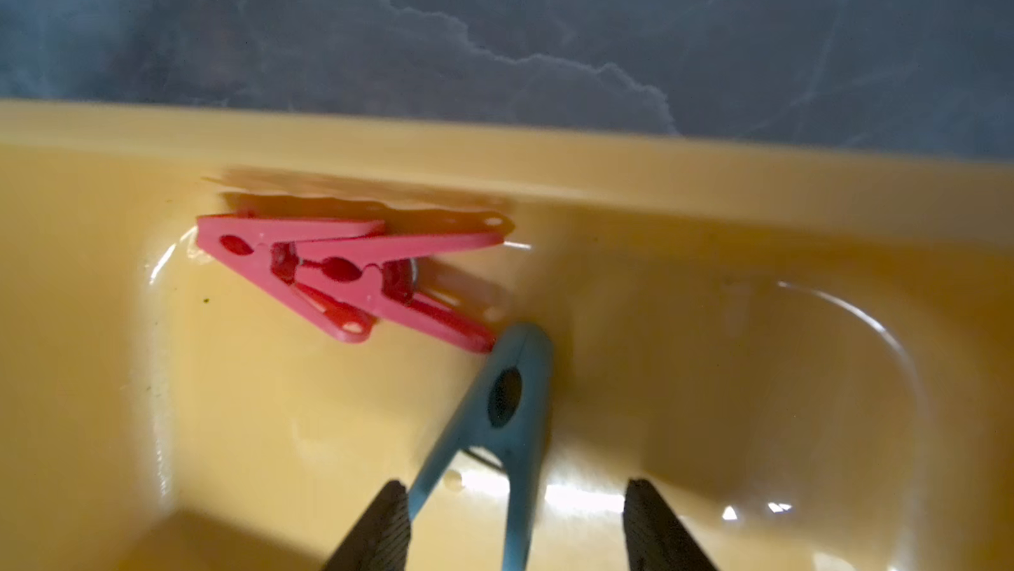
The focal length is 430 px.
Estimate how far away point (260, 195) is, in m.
0.120
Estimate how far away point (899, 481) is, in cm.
9.0
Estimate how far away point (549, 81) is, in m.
0.102
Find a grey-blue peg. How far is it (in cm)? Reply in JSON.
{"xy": [521, 456], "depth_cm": 9.5}
